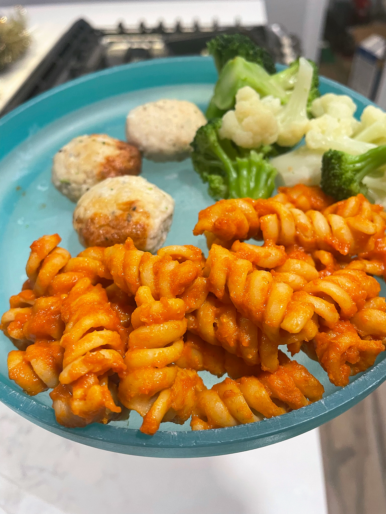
distance the spot at pixel [299, 234] to the spiral pasta at [88, 357]:
9.0 cm
closer one (the browned meatball at [92, 163], the spiral pasta at [88, 357]):
The spiral pasta
the chicken meatball at [124, 213] distance from lens:
22.3 cm
camera depth of the spot at pixel [96, 379]:
16.6 cm
the white cauliflower at [269, 115] range from camera:
24.3 cm
line length the white cauliflower at [269, 115] to the browned meatball at [92, 163]:
7.8 cm
